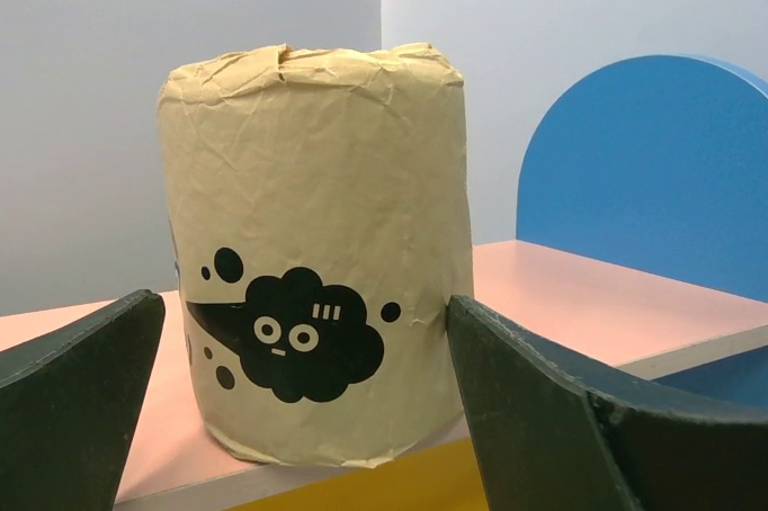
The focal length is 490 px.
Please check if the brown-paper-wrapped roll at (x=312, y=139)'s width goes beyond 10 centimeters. nope
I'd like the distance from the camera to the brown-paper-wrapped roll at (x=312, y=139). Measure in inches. 4.4 inches
